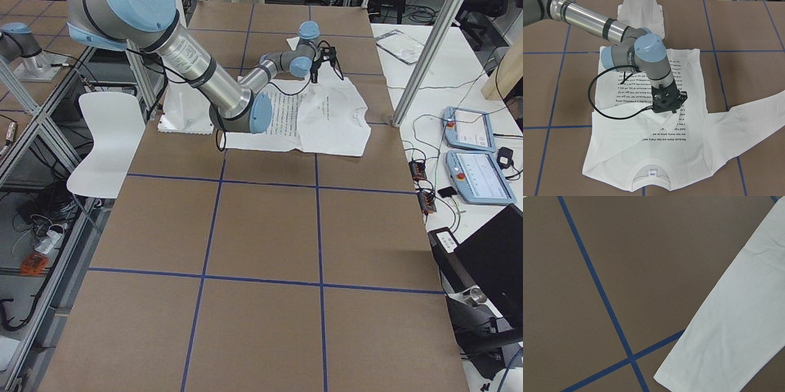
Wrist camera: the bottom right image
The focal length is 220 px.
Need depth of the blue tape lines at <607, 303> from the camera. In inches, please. about 16 in
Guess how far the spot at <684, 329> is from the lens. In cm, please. about 39 cm
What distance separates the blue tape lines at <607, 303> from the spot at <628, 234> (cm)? about 14 cm
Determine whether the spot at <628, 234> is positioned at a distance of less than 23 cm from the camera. no
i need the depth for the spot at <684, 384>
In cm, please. about 37 cm
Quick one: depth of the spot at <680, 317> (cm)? about 40 cm
